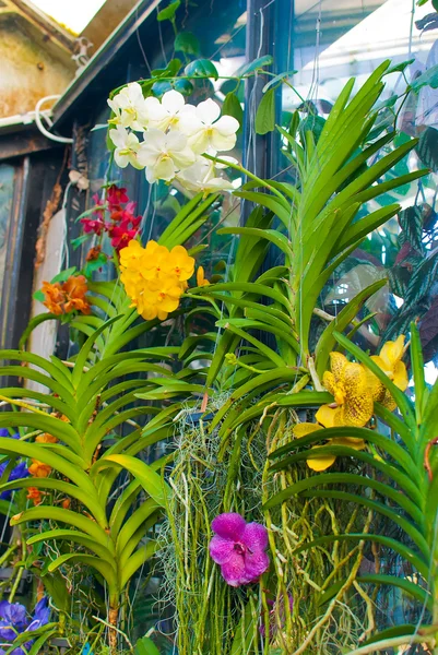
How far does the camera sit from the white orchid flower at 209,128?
146.8 centimetres
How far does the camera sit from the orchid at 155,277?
150.6 centimetres
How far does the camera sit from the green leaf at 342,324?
127.2 centimetres
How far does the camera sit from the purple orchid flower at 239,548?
128.3 centimetres
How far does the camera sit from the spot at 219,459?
135.7 centimetres
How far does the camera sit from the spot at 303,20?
167.8 centimetres
